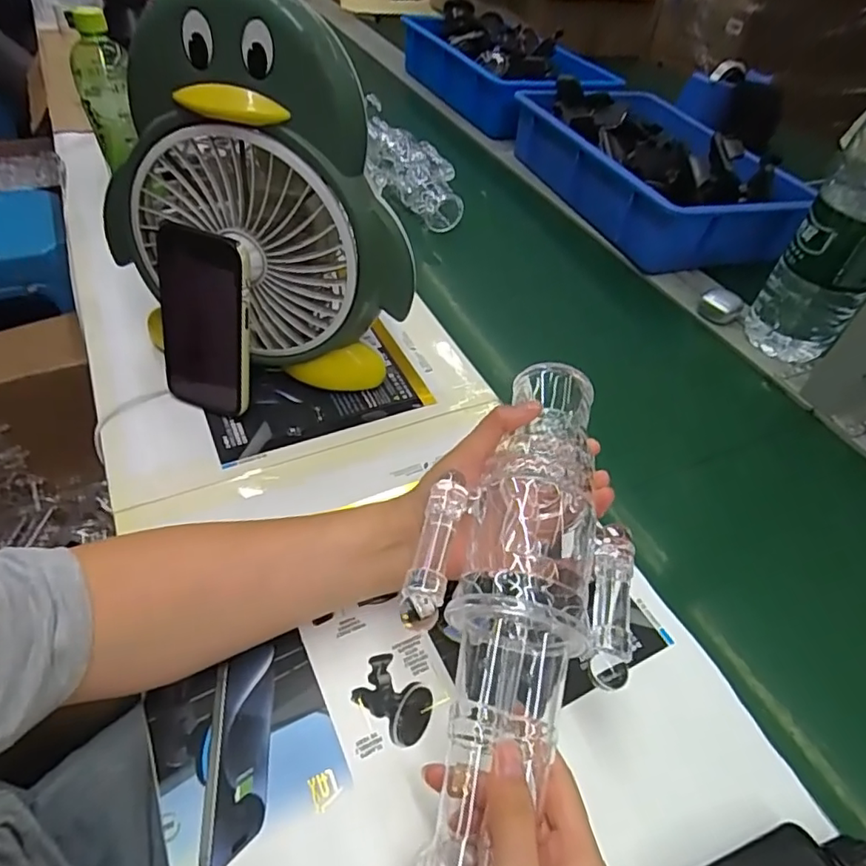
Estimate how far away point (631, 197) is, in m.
0.761
